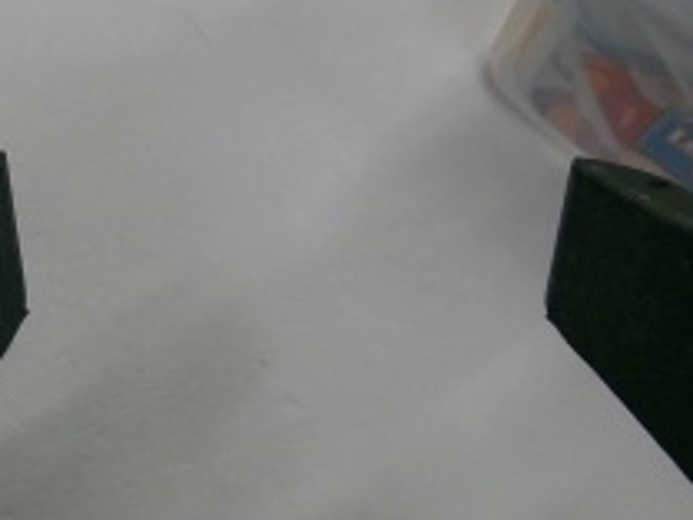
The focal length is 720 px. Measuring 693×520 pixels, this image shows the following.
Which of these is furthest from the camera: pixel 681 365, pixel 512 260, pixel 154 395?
pixel 512 260

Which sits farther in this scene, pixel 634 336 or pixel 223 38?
pixel 223 38

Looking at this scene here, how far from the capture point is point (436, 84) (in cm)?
19.0

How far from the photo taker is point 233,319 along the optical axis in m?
0.149

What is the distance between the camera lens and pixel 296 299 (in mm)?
154

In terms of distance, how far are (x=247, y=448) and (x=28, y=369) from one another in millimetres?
45

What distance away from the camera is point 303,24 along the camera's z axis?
0.617ft

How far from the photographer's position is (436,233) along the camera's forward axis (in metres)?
0.170

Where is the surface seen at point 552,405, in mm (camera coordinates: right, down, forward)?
(41, 30, 158)

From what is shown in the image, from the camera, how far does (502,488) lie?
148mm

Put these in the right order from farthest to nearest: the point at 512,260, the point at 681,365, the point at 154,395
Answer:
the point at 512,260, the point at 154,395, the point at 681,365

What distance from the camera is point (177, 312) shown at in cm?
14.6

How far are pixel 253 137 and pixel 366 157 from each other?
1.08 inches

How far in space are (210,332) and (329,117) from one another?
63mm

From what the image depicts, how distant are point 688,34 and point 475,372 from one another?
7.6 centimetres

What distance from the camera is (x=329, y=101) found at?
17.9 centimetres

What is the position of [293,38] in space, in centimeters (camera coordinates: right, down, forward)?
(-1.4, -5.8, 18.5)

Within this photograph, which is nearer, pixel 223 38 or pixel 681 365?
pixel 681 365

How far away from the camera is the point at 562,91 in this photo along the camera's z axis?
0.174 m

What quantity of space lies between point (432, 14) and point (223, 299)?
103 mm

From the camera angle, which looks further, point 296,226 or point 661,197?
point 296,226

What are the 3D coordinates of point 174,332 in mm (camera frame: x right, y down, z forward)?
(-35, 15, 145)

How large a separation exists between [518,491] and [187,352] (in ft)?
0.229
